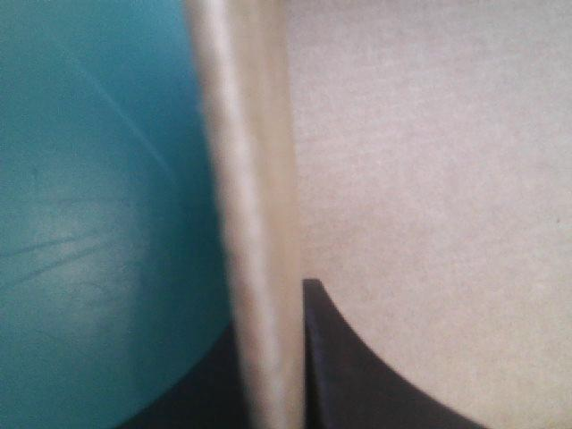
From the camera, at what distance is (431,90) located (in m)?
0.142

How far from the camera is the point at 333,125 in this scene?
0.472 ft

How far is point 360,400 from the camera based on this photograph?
6.4 cm

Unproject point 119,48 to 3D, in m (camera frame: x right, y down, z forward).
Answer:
(-0.051, -0.045, 0.138)

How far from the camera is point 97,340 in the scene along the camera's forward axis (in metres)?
0.155

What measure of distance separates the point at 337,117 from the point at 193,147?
48 millimetres

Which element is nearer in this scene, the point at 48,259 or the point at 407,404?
the point at 407,404

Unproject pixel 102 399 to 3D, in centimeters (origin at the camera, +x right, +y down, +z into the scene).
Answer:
(-6.4, 7.4, 15.9)

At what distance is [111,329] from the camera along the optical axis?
0.154 meters

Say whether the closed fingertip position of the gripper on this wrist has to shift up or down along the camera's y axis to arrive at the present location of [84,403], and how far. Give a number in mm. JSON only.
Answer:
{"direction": "down", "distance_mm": 44}

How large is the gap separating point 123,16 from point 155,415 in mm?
117

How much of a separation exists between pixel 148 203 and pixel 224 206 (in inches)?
0.99

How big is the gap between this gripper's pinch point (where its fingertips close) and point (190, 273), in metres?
0.046

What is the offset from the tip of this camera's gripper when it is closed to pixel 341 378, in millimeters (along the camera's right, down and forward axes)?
(8, -2, -49)

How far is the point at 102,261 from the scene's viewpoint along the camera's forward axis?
0.150 meters

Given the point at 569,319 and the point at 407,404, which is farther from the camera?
the point at 569,319

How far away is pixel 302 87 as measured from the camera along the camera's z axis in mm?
142

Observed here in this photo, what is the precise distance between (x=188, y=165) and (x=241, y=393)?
0.298ft

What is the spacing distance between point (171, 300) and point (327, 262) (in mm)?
56

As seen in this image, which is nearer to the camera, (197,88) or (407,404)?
(407,404)

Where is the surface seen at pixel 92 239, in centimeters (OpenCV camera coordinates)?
(-6.4, 1.6, 14.9)

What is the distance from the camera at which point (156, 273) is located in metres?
0.152

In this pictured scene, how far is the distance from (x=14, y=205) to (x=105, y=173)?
0.032 metres

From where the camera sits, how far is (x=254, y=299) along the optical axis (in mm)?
101

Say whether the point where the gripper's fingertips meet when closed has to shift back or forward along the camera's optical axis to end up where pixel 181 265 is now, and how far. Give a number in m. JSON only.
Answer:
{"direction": "forward", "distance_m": 0.031}
